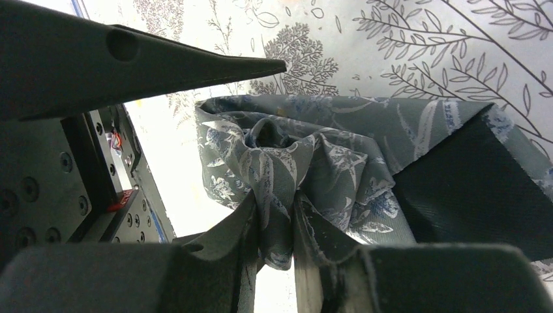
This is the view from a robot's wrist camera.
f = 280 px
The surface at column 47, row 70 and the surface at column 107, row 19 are 45.3 centimeters apart.
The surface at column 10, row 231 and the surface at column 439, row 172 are 14.9 centimeters apart.
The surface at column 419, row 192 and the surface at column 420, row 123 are 3.4 centimeters apart.
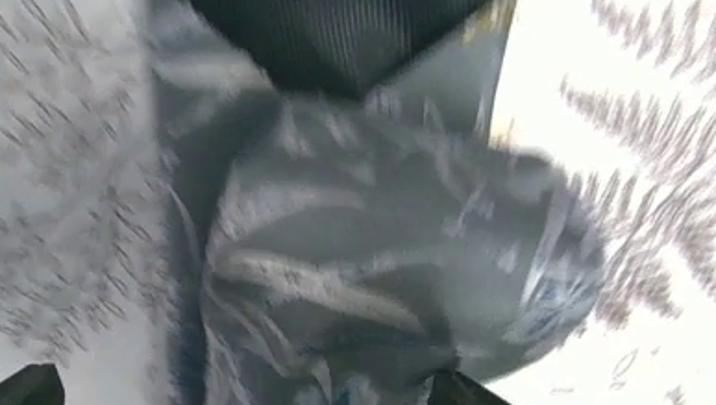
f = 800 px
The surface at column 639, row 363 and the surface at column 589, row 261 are 7.0 centimeters apart.
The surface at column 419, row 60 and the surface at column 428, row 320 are 6.3 centimeters apart.
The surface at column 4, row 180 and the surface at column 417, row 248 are 9.5 centimeters apart.
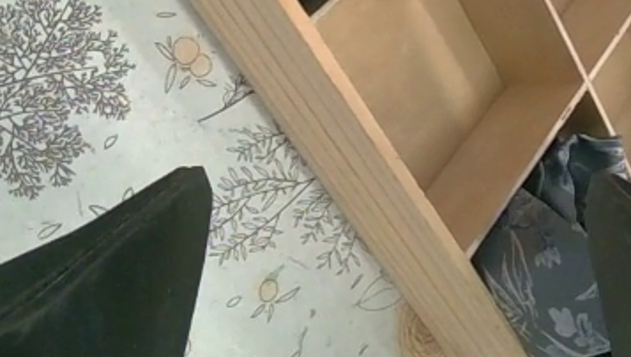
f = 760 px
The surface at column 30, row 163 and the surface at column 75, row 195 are 1.7 centimeters apart.
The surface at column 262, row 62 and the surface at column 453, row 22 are 11.8 centimeters apart.
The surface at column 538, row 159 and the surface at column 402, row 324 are 9.3 centimeters apart.
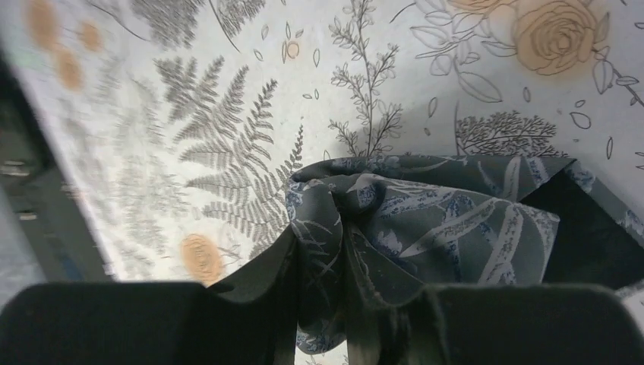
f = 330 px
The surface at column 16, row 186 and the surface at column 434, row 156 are 39.1 centimeters apart.
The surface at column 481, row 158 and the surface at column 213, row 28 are 15.9 centimeters apart.
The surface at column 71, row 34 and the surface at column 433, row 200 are 27.8 centimeters apart.
